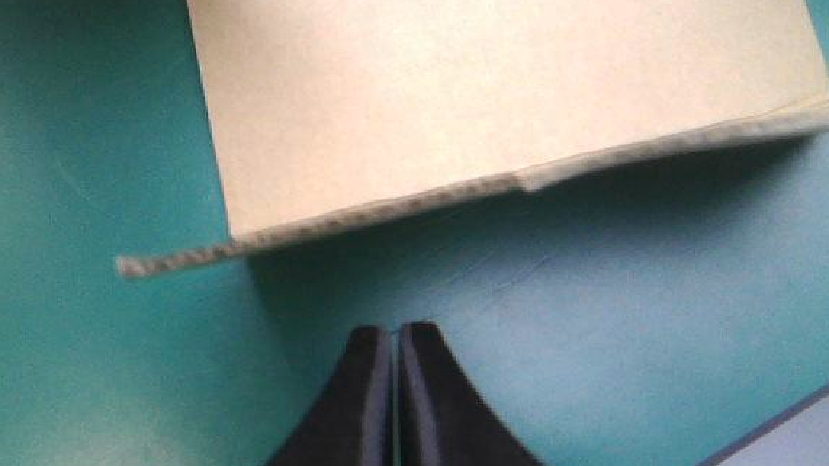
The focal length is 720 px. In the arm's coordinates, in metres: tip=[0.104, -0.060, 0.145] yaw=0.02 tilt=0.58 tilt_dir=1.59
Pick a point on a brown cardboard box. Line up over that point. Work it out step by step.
Brown cardboard box: at (420, 42)
Going straight down, the gripper lands at: (395, 366)
Offset right in the image ≈ 0.011 m
Offset up in the image ≈ 0.095 m
Image right, in the arm's axes = (cos(yaw), sin(yaw)) = (cos(0.02), sin(0.02)) = (1.000, 0.020)
Image up, in the arm's axes = (-sin(yaw), cos(yaw)) = (-0.020, 1.000)
Move = offset right × image right + offset up × image up = 0.011 × (1.000, 0.020) + 0.095 × (-0.020, 1.000) = (0.009, 0.095) m
New position = tip + move = (0.104, -0.060) + (0.009, 0.095) = (0.113, 0.035) m
Length of the move = √(0.009² + 0.095²) = 0.095 m
Lined up to begin with (within 0.02 m)? 0.095 ≥ 0.02, so no
